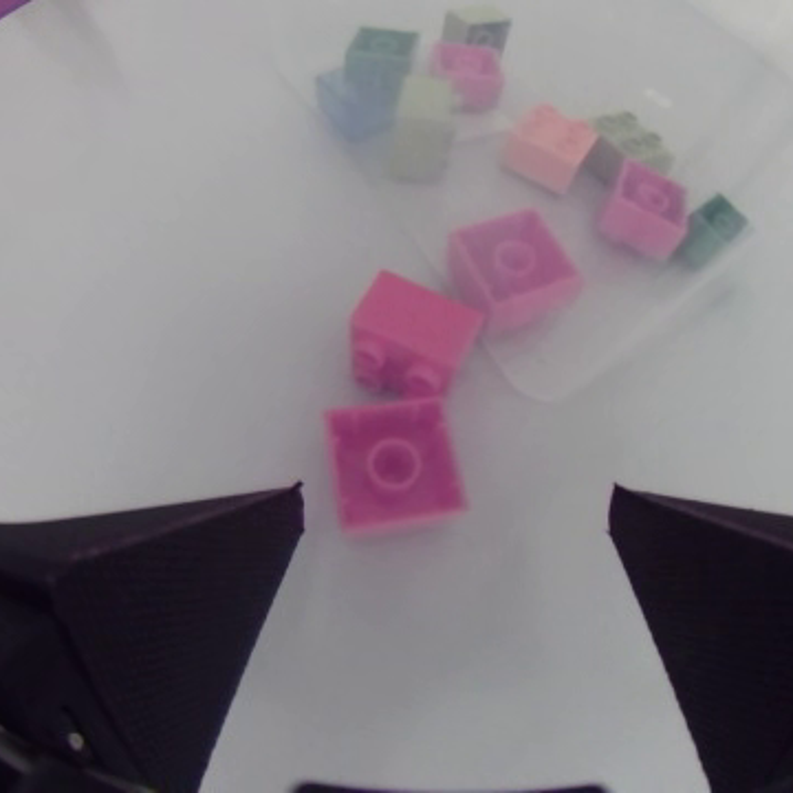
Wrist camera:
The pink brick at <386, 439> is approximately 3.1 centimetres in width.
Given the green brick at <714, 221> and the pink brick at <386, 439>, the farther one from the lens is the green brick.
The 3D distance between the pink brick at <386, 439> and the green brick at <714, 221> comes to 15.9 centimetres.
